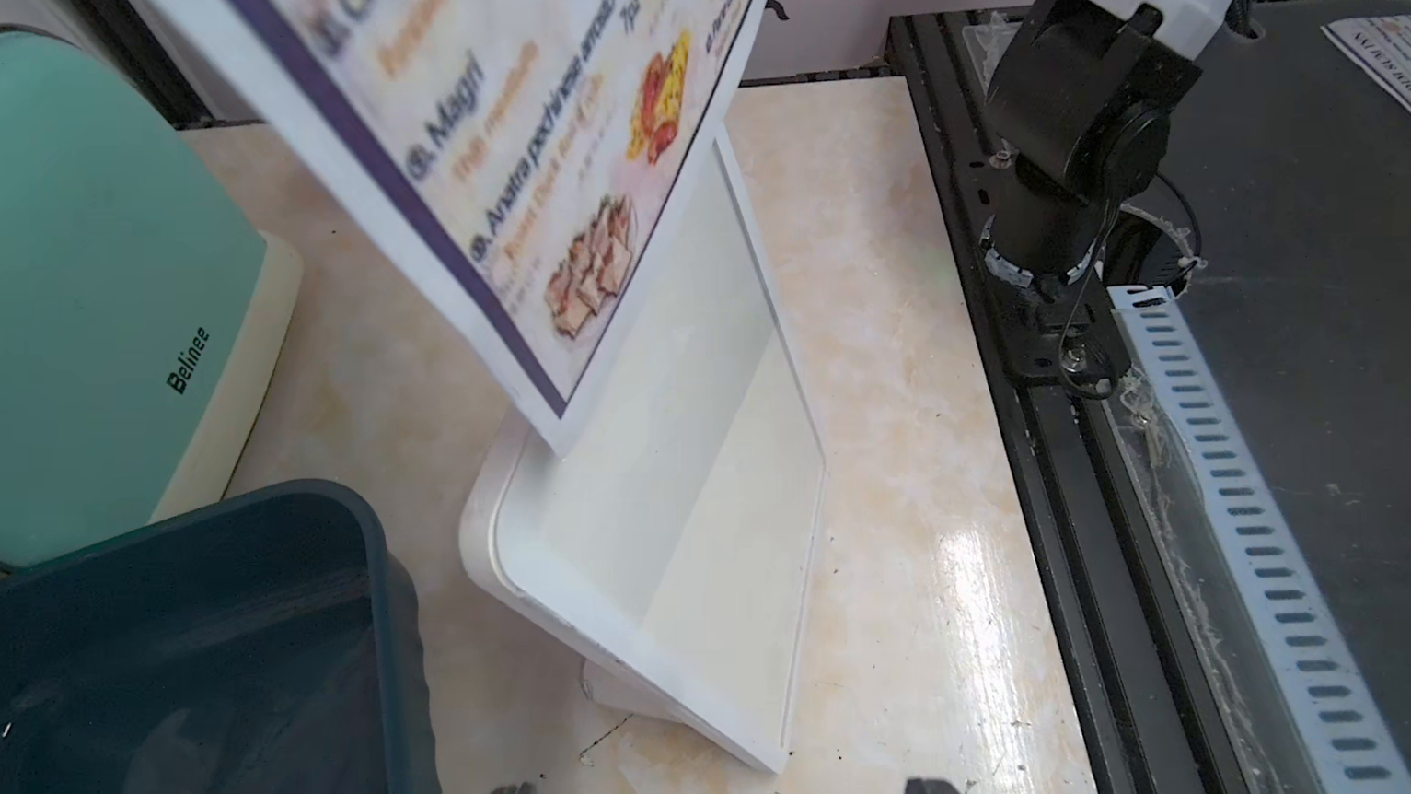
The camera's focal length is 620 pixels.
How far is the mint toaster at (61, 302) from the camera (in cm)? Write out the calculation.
Physical size ≈ 24.7 cm
Opposite edges: (61, 41), (61, 553)
Size in the image = 553 - 41 = 512 px
Distance = focal length · physical size / size in the image = 620 · 24.7 / 512 = 29.9 cm
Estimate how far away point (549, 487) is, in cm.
14.1
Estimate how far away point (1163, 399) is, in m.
0.371
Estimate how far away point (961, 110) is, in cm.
52.0
